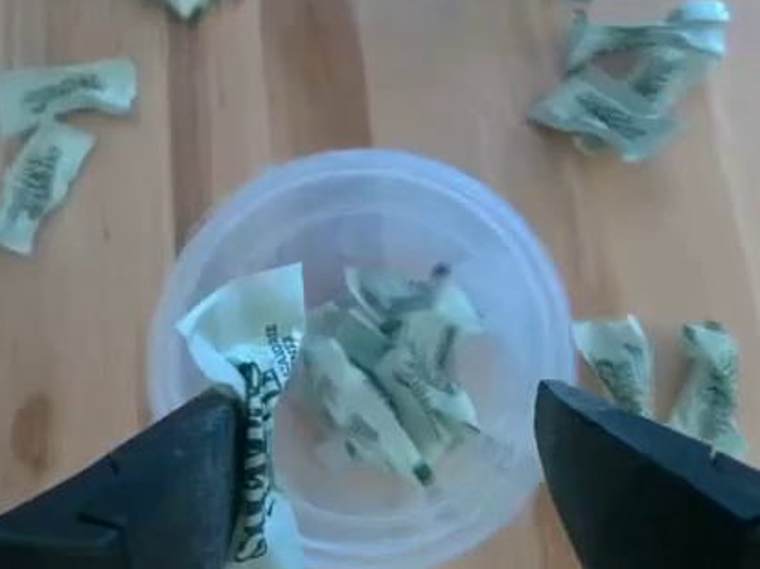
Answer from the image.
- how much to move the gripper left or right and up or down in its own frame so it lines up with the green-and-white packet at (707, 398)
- Shift 11.8 cm right and 5.1 cm down.
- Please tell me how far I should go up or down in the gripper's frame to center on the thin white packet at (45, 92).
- Target offset 4.9 cm up.
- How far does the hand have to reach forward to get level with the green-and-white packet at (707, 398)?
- 9.0 cm ahead.
